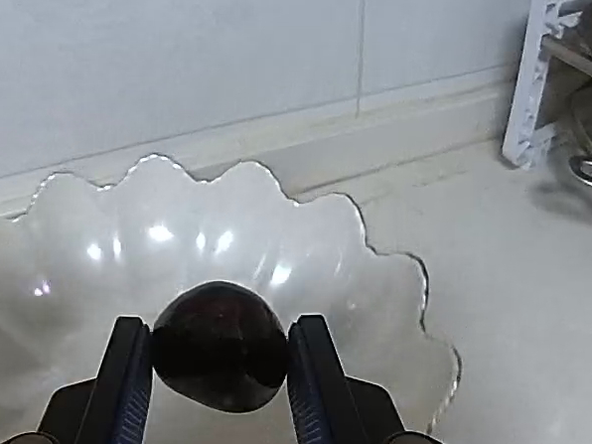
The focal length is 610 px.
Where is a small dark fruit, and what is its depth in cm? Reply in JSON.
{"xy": [218, 348], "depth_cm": 11.3}
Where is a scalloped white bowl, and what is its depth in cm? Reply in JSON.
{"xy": [13, 321], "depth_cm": 33.9}
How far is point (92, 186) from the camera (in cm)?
37.5
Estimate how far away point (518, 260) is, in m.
0.383
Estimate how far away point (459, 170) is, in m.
0.469
